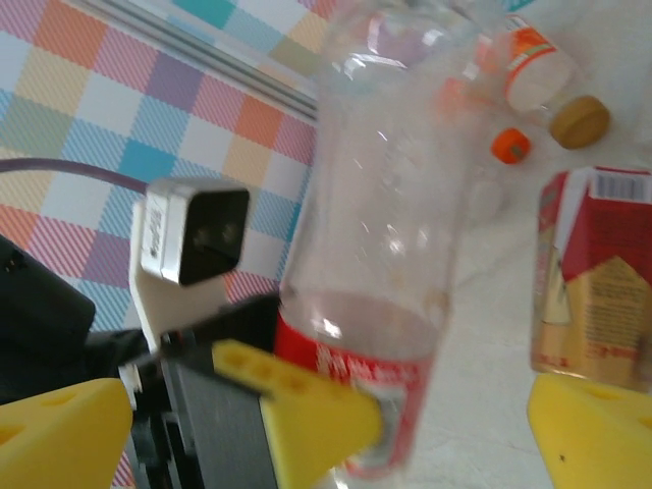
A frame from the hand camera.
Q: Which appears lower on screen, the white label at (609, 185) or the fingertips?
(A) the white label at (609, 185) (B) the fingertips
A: (B)
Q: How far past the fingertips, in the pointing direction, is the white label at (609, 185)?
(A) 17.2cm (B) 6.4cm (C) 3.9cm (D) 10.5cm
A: (A)
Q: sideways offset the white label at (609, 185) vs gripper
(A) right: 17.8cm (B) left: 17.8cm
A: (A)
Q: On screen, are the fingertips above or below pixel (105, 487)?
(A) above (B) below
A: (A)
